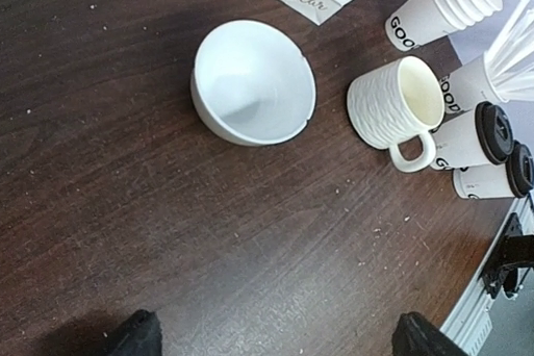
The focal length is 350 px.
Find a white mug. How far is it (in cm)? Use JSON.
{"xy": [396, 100], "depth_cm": 36.4}
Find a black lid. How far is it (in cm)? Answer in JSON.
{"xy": [492, 126], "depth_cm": 39.3}
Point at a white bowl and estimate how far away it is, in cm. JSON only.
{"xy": [252, 78], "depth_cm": 34.9}
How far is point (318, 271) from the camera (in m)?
0.36
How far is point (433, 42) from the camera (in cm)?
58.9
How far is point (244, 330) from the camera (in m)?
0.30
